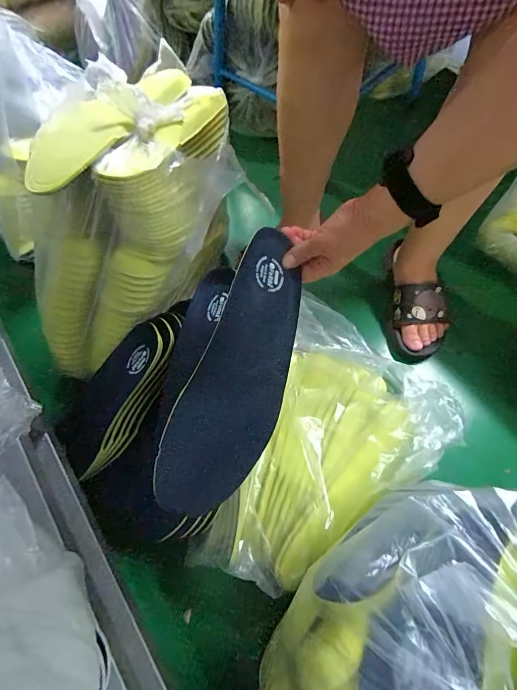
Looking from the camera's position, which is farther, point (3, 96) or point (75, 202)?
point (3, 96)

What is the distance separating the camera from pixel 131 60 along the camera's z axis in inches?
30.79

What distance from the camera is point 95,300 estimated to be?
47.7cm

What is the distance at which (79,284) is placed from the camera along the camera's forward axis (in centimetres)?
46.9

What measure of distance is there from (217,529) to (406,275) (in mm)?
472

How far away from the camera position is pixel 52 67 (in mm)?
672

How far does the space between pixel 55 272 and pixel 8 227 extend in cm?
24.5

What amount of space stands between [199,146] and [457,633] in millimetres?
565

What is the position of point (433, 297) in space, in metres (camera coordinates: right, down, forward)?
(0.289, -0.078, 0.592)

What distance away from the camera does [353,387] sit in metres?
0.51

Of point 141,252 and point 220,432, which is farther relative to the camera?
point 141,252

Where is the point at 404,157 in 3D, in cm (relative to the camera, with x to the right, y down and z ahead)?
(12.7, -16.3, 31.1)

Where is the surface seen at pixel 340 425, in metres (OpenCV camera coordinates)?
(0.113, 0.110, 0.495)

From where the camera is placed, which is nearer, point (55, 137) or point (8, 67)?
point (55, 137)

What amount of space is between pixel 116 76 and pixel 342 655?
75.2cm

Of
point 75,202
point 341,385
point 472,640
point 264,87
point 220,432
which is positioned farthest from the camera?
point 264,87

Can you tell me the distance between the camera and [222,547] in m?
0.41

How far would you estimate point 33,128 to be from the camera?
0.61 meters

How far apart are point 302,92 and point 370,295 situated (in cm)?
34.4

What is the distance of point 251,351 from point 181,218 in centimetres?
21.5

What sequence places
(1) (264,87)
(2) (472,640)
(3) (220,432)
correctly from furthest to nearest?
(1) (264,87)
(3) (220,432)
(2) (472,640)

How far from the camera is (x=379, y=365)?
1.704 ft

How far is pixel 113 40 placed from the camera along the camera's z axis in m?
0.77
